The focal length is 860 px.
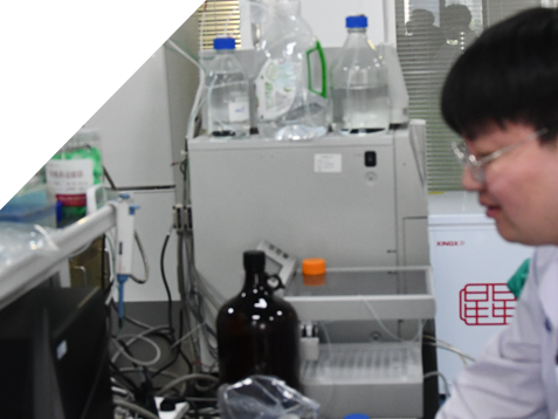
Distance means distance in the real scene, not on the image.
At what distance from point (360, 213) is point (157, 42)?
4.55 ft

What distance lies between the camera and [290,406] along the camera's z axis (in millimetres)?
1272

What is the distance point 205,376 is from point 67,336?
0.49 meters

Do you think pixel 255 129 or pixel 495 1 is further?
pixel 495 1

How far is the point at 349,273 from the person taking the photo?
1.57 metres

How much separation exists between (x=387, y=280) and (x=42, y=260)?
0.67m

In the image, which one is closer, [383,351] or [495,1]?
[383,351]

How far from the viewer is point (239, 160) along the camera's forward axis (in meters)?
1.65

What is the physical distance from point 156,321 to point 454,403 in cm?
121

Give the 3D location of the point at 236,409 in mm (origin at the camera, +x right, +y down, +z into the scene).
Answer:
(-58, 289, 1274)

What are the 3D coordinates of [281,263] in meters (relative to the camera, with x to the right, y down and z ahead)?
(0.01, 0.10, 1.62)

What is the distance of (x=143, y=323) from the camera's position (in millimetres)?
2137

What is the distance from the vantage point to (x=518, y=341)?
1.05 m

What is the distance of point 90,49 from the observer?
124 centimetres

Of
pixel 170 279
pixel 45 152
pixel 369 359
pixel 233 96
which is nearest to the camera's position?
pixel 45 152

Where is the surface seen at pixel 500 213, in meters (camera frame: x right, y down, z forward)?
(0.22, 0.00, 0.84)

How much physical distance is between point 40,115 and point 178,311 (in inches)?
42.7

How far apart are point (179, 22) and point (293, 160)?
1.49 meters

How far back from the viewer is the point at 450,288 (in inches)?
112

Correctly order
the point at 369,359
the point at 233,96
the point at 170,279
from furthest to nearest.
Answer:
the point at 170,279
the point at 233,96
the point at 369,359

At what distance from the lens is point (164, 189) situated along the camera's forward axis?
9.61 ft

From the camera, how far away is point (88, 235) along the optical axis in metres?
1.13

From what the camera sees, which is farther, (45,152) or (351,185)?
(351,185)
